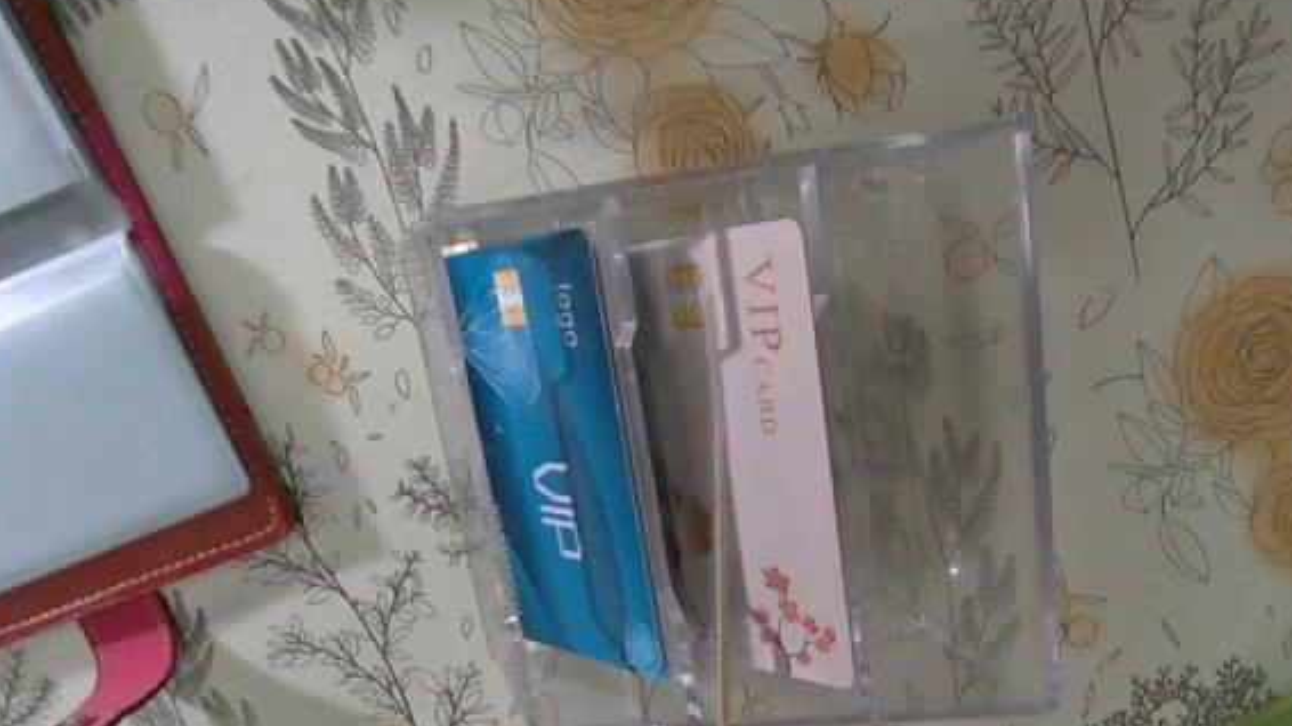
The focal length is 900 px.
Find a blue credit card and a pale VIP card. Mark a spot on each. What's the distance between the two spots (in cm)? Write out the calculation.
Blue credit card: at (535, 339), depth ~ 17.3 cm
Pale VIP card: at (743, 272), depth ~ 15.4 cm
Difference in the image plane ~ 4.1 cm
Depth difference = 17.3 - 15.4 = 1.9 cm
Total distance = sqrt(difference in the image plane**2 + depth difference**2) = sqrt(4.1**2 + 1.9**2) = 4.5 cm
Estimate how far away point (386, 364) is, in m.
0.20
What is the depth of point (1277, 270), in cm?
20.6
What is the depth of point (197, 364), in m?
0.20
